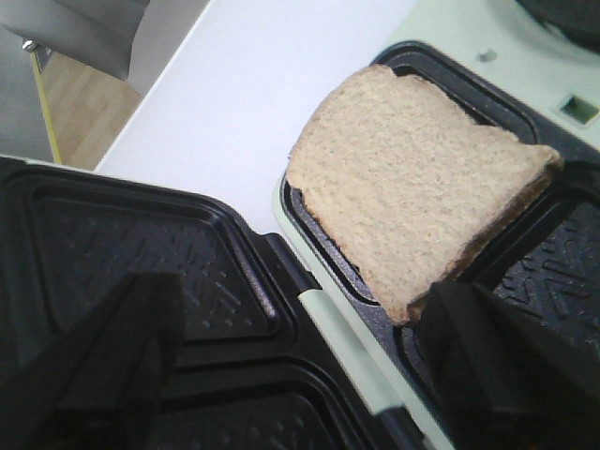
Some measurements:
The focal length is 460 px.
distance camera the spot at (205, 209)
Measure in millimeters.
286 mm
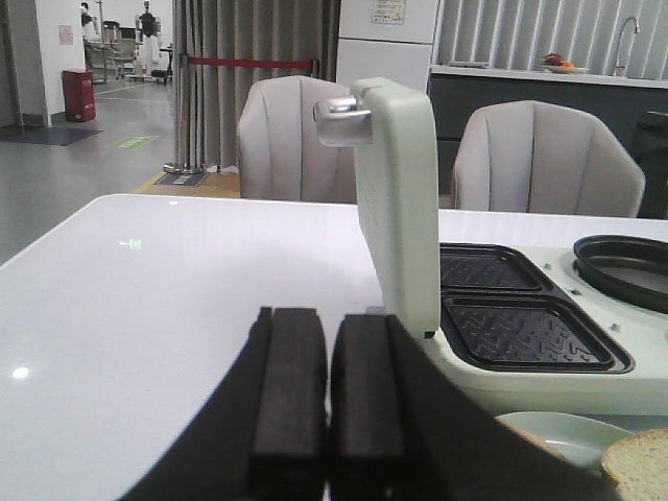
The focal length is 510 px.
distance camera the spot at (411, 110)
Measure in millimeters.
309 mm
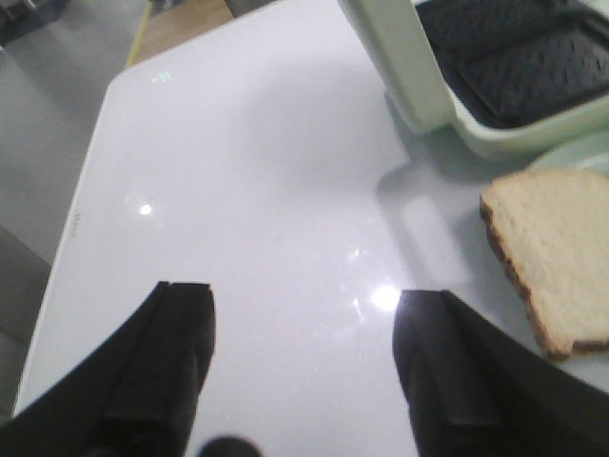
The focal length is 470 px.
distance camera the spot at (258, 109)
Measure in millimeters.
594 mm
